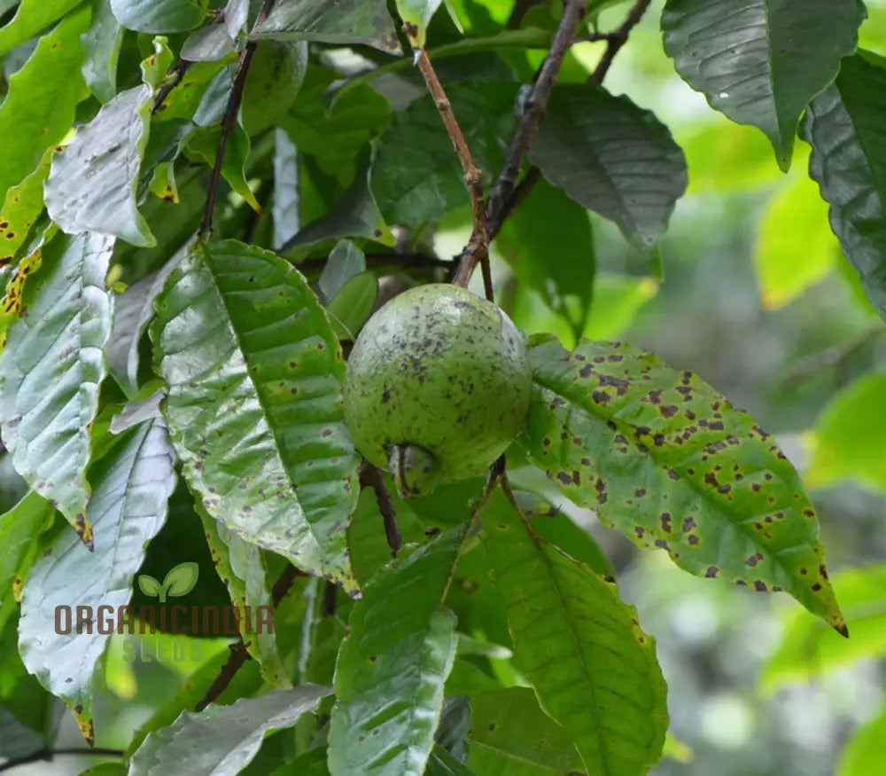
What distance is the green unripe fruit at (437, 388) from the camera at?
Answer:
about 513 mm
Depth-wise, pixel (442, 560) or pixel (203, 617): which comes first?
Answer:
pixel (442, 560)
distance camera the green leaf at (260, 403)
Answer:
about 543 mm
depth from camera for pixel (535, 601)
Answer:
about 570 mm
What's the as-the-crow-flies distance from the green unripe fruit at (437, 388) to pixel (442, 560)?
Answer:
about 71 mm
